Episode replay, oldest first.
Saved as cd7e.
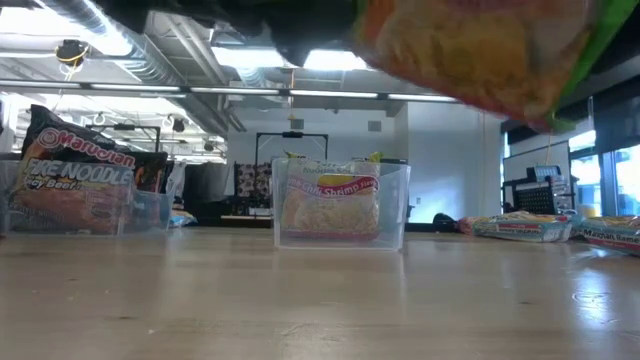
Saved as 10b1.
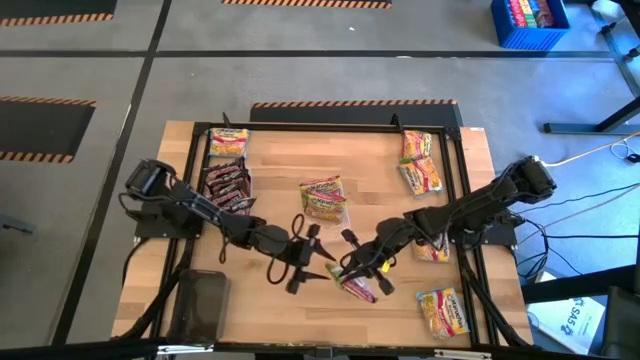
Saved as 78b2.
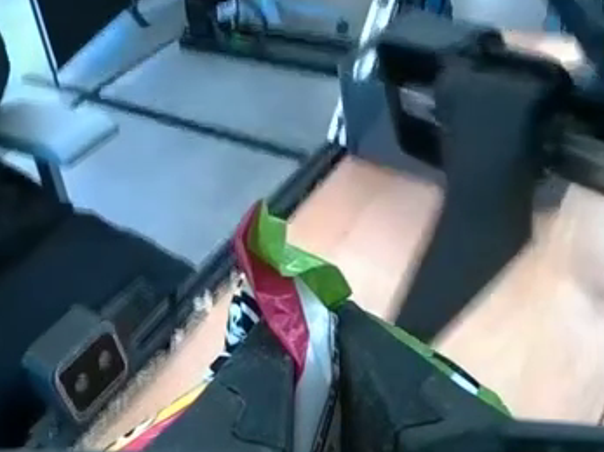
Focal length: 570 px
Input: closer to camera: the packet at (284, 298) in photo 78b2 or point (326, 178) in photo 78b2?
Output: In the depth comparison of the packet at (284, 298) in photo 78b2 and point (326, 178) in photo 78b2, the closer one is the packet at (284, 298) in photo 78b2.
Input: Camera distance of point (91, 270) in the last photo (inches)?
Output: The z-distance from the camera to point (91, 270) in the last photo is 22.2 inches.
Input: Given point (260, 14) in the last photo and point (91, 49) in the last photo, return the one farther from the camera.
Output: Between point (260, 14) in the last photo and point (91, 49) in the last photo, the object deeper in the scene is point (91, 49) in the last photo.
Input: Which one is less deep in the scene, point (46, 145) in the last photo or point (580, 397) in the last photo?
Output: In the comparison between point (46, 145) in the last photo and point (580, 397) in the last photo, the closer to the camera is point (580, 397) in the last photo.
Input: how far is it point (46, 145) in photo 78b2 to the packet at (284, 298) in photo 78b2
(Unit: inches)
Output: Going straight from point (46, 145) in photo 78b2 to the packet at (284, 298) in photo 78b2 covers 25.2 inches.
